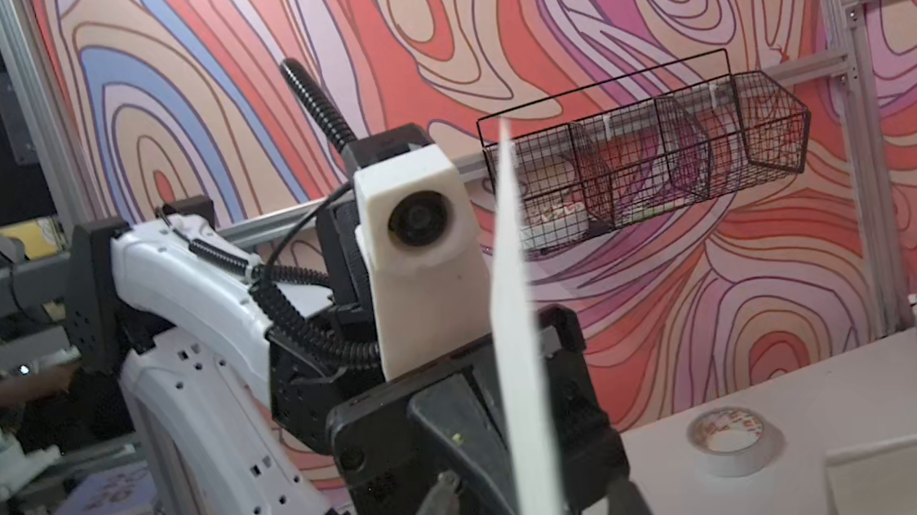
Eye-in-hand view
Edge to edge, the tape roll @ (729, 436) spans 3.4 inches.
